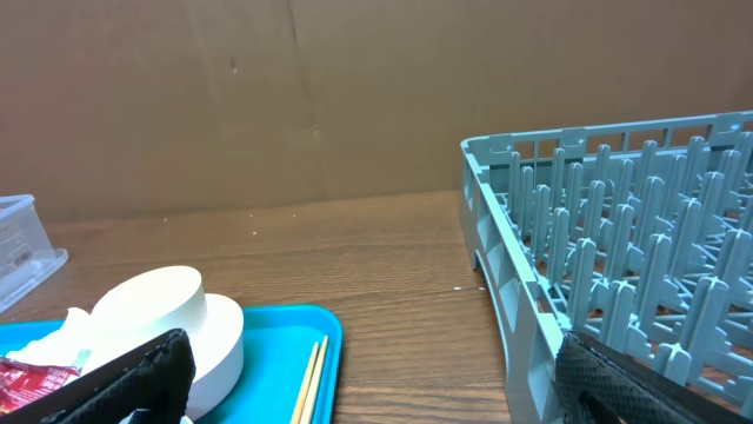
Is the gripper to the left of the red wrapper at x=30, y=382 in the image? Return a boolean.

false

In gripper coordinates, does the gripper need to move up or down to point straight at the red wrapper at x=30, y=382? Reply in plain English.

For pointing at the red wrapper at x=30, y=382, the required vertical shift in the gripper frame is down.

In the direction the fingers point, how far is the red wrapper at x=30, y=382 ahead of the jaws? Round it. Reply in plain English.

Projected onto the approach axis, the distance from the fingertips to the red wrapper at x=30, y=382 comes to 15 centimeters.

